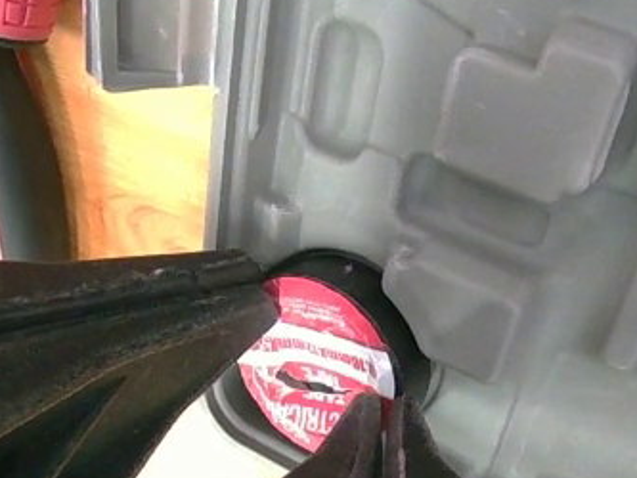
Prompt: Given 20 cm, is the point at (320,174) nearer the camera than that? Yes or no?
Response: yes

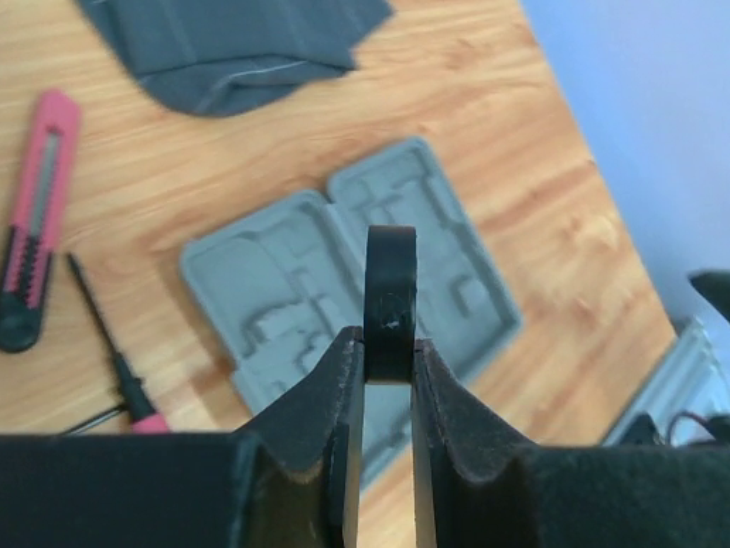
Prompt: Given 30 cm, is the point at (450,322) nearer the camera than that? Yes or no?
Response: no

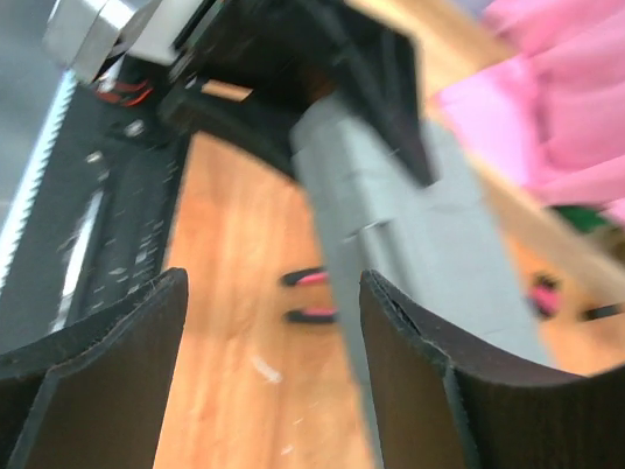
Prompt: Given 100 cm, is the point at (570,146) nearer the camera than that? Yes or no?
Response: yes

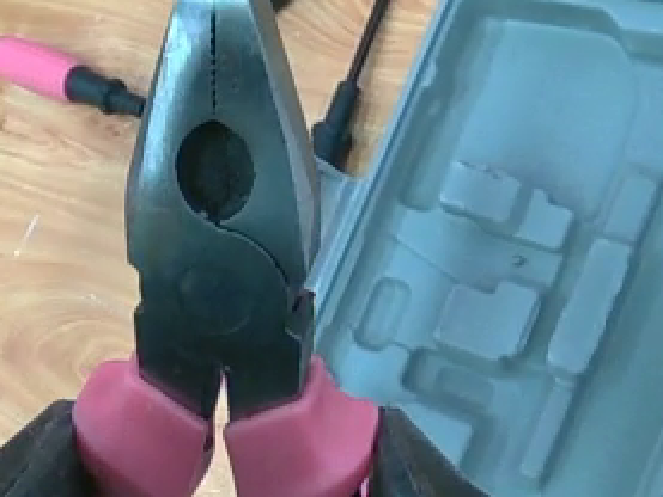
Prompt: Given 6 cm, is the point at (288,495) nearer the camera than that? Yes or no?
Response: no

